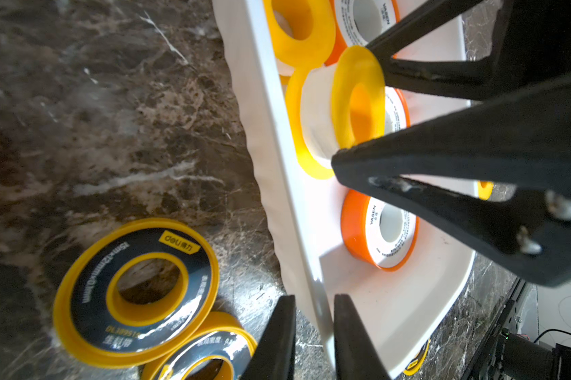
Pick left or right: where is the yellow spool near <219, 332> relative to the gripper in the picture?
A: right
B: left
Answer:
B
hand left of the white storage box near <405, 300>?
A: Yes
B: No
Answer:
A
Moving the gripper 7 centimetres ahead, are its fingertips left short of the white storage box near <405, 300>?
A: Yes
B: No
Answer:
B
